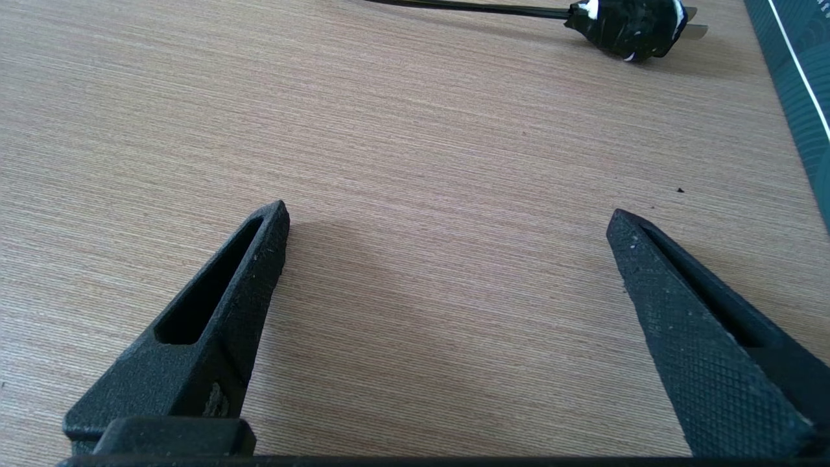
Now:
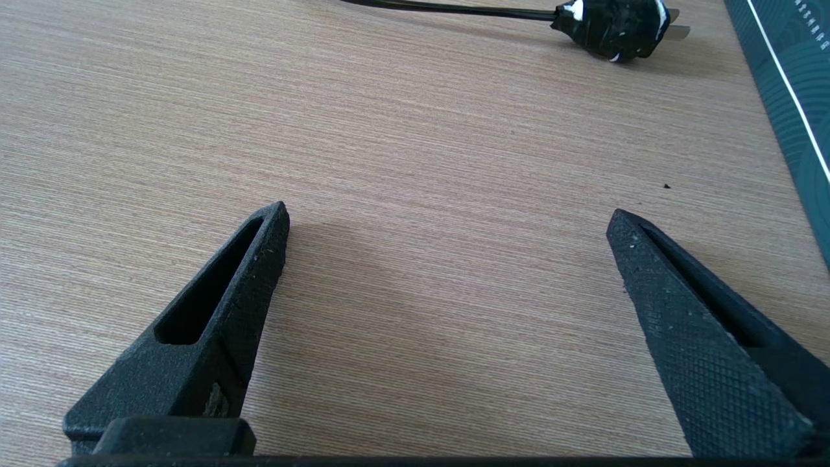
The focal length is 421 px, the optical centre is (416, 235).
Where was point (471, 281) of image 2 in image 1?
[481, 285]
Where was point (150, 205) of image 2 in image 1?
[160, 205]
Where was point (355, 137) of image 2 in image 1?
[365, 137]
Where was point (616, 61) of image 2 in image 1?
[630, 60]
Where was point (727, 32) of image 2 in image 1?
[745, 30]
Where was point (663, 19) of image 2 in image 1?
[680, 18]
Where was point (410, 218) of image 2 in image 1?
[419, 221]
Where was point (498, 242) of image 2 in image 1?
[508, 246]
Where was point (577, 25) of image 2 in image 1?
[591, 24]
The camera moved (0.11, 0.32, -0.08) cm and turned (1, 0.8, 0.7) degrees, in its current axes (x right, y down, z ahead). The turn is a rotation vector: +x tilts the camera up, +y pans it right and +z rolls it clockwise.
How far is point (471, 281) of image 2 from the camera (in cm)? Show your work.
Match in image 1: (481, 285)
Lens distortion: small
Without the rotation = (481, 285) rotated by (-1, -0.8, -0.7) degrees = (476, 292)
Shift in y = 292 - 281 = 11 px
Pixels from centre = 292 - 235 = 57 px
Depth = (focal length × move down - pixels from centre × move ahead) / shift = (421 × 0.32 - 57 × (-0.08)) / 11 = (134.72 - (-4.56)) / 11 = 139.28 / 11 = 12.7 cm
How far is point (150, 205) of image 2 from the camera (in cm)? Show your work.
Match in image 1: (160, 205)
Lens distortion: small
Without the rotation = (160, 205) rotated by (-1, -0.8, -0.7) degrees = (152, 215)
Shift in y = 215 - 205 = 10 px
Pixels from centre = 215 - 235 = -20 px
Depth = (focal length × move down - pixels from centre × move ahead) / shift = (421 × 0.32 - (-20) × (-0.08)) / 10 = (134.72 - 1.6) / 10 = 133.12 / 10 = 13.3 cm
